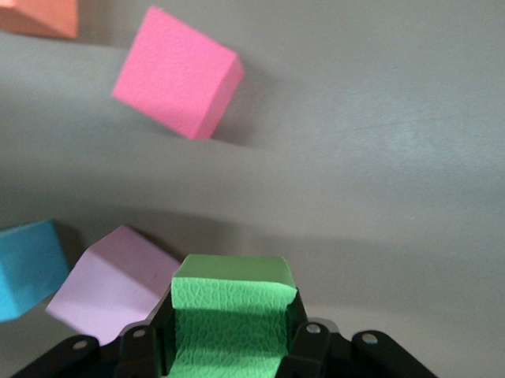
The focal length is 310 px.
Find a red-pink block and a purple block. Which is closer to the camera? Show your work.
Red-pink block: at (179, 78), depth ~ 18.9 cm
Purple block: at (116, 283), depth ~ 21.4 cm
Comparison: 18.9 < 21.4
Closer: red-pink block
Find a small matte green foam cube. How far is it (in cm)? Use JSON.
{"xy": [230, 299], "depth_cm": 13.7}
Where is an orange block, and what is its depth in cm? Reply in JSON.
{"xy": [35, 17], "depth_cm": 20.1}
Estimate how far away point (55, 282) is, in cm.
26.3
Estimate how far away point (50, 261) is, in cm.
26.1
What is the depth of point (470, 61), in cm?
23.4
